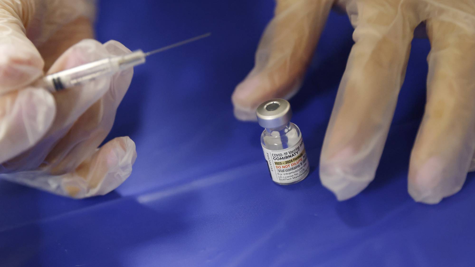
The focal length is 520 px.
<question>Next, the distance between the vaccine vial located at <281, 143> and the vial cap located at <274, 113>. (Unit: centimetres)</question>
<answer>1.5cm</answer>
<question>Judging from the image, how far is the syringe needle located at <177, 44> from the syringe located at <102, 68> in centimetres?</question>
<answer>2.8cm</answer>
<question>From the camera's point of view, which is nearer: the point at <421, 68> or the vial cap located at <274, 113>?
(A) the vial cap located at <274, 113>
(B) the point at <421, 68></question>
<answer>(A) the vial cap located at <274, 113></answer>
